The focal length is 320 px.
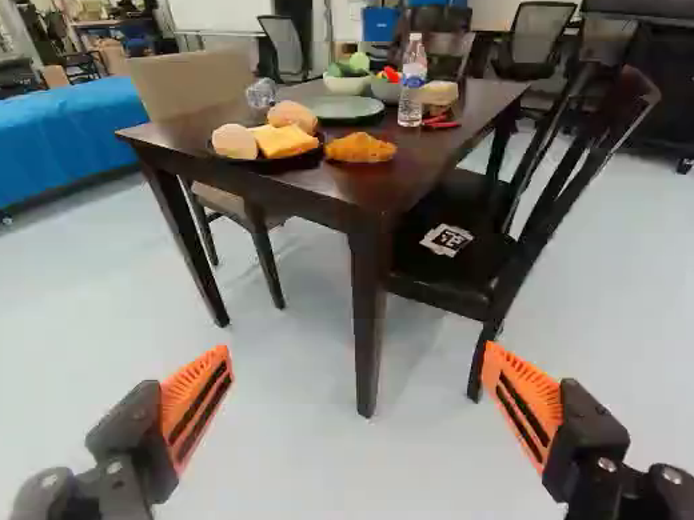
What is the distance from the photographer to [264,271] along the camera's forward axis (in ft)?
4.01

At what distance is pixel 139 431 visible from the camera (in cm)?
10.8

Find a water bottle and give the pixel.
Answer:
[413, 83]

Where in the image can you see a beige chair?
(191, 83)

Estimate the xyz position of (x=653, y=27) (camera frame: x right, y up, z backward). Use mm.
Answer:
(2352, 1791, -2428)

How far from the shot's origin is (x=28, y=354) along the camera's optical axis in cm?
115.2

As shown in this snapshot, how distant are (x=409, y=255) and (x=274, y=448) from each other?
2.199ft

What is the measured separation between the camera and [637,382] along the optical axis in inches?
38.60

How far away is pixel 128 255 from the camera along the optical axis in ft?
5.40

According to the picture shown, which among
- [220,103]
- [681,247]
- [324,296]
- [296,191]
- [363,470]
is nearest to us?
[296,191]

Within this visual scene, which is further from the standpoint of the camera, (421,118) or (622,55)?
(622,55)

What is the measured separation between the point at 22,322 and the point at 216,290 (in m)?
0.87

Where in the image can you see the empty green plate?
[347,107]

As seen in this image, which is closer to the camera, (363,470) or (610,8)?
(363,470)

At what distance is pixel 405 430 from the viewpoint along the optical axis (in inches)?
35.68

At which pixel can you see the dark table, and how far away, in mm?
(386, 187), 561 mm

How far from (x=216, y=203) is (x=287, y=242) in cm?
57.3

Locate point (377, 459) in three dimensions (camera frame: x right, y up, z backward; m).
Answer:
(0.083, -0.556, -0.839)

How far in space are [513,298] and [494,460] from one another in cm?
48.7

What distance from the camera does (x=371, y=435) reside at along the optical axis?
89.2cm

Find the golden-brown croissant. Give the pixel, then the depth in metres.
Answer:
(361, 148), 0.639 metres

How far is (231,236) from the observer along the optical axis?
1775 millimetres
